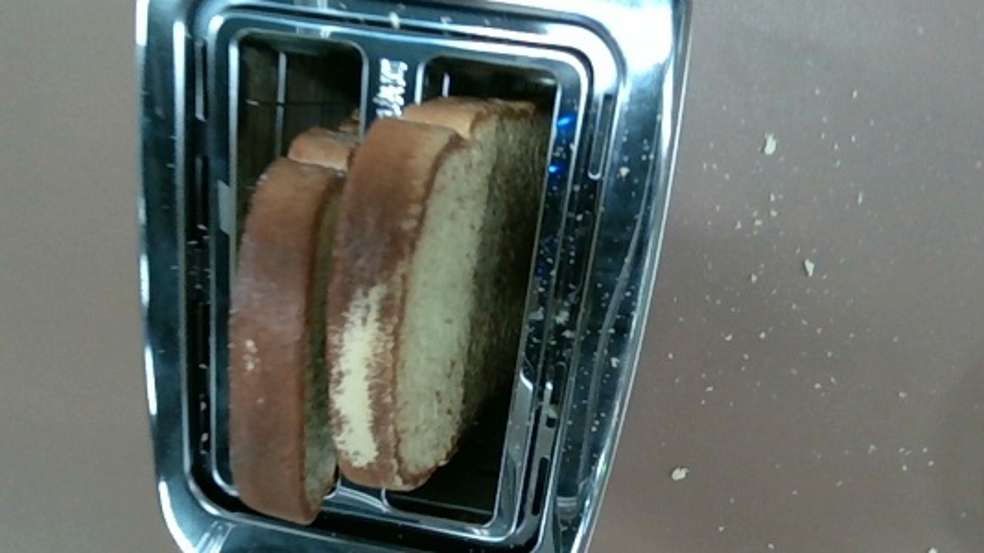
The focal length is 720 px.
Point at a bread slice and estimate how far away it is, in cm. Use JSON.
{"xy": [435, 227], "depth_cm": 16.9}
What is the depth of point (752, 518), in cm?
41.6
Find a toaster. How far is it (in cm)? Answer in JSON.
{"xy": [292, 13], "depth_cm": 18.7}
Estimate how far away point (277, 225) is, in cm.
16.7
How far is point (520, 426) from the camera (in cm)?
21.6
